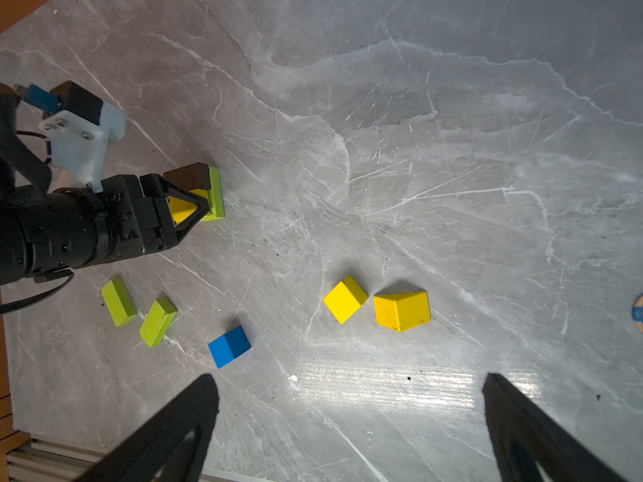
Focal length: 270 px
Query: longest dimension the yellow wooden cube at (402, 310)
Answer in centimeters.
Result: 5.3 cm
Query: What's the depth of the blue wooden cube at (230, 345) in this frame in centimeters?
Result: 31.6 cm
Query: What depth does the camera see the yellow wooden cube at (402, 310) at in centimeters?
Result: 25.3 cm
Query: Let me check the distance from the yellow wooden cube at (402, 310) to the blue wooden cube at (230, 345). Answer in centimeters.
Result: 20.6 cm
